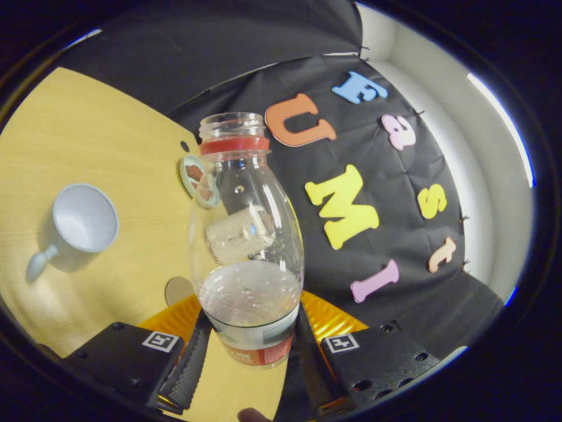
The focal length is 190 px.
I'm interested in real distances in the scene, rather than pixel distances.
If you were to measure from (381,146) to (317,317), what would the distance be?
1.02 m

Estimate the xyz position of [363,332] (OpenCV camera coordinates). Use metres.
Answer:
(0.043, 0.066, 0.069)

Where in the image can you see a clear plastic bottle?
[248, 246]

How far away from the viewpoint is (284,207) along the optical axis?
0.09 meters

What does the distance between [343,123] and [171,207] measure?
0.88 metres

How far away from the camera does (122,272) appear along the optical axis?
0.21 m

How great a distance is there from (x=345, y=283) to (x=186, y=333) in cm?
87.9

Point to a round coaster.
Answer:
(197, 179)

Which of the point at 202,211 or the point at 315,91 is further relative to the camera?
the point at 315,91

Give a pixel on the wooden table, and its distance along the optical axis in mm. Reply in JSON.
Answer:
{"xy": [106, 146], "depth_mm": 261}

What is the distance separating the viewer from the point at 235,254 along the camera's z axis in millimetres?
78

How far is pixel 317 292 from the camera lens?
80.6cm

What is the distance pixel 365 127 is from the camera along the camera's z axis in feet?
2.79

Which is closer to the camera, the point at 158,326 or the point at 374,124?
the point at 158,326

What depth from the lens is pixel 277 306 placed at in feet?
0.28

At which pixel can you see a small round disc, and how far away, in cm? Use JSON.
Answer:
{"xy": [178, 291], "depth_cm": 29.5}

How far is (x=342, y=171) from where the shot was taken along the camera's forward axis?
0.83m

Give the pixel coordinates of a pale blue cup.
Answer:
(82, 220)

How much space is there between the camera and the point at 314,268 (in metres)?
0.81

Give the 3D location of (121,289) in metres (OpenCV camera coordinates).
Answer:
(-0.232, 0.133, 0.187)

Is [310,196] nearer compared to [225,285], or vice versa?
[225,285]

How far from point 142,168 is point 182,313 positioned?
0.45 metres
